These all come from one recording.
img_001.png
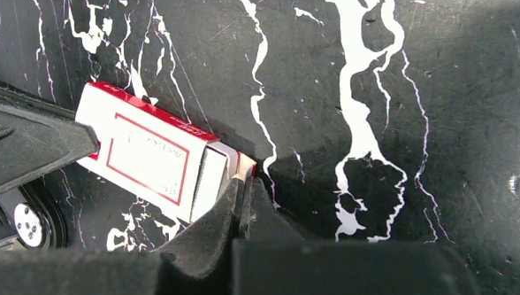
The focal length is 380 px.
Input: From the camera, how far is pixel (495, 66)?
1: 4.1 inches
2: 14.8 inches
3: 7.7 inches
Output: 1
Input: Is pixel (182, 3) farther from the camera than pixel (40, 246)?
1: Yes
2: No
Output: 2
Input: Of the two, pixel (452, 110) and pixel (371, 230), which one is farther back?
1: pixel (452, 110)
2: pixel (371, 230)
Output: 2
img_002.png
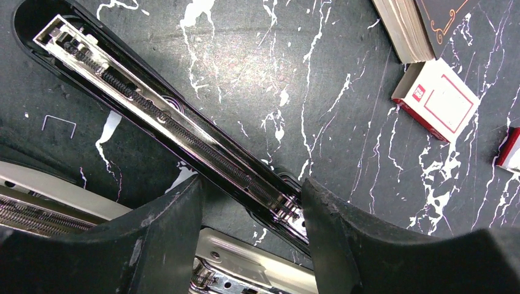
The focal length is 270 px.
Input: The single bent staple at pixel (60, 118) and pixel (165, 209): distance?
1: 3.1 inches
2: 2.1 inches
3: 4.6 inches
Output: 1
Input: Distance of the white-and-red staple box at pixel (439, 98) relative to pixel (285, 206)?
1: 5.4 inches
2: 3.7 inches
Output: 1
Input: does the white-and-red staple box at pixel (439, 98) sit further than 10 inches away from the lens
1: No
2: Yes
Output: 1
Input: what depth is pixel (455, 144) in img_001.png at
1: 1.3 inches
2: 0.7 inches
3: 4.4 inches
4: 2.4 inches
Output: 3
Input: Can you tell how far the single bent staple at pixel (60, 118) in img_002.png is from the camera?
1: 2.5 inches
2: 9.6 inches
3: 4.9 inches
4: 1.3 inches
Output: 3
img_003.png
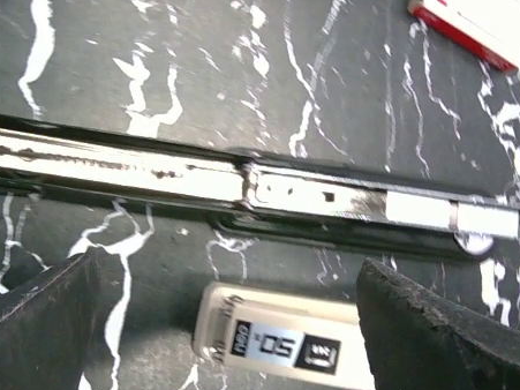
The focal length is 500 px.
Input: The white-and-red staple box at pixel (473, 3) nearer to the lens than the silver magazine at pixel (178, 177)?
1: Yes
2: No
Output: 2
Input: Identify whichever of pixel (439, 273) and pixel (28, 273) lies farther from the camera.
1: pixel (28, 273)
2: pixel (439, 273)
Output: 2
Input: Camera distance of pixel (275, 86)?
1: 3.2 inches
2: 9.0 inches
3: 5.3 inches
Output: 2
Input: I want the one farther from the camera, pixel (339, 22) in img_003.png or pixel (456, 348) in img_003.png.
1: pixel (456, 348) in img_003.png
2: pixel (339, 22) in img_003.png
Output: 2
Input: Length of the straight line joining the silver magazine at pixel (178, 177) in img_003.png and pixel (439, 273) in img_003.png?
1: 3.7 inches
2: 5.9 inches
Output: 2
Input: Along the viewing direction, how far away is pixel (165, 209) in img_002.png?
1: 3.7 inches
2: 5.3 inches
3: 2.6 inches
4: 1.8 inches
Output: 1
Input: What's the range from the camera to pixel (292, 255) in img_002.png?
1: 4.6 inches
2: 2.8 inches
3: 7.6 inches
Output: 3
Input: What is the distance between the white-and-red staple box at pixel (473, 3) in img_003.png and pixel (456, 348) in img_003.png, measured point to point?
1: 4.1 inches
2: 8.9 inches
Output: 2
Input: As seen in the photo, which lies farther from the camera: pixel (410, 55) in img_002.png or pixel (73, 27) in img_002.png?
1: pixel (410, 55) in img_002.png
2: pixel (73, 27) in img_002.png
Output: 1
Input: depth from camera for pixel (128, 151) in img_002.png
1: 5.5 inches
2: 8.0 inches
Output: 1
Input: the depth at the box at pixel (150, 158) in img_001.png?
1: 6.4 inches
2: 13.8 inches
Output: 1
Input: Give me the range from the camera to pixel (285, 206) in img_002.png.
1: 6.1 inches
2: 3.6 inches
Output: 1
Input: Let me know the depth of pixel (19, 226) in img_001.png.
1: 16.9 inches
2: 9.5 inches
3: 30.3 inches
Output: 2
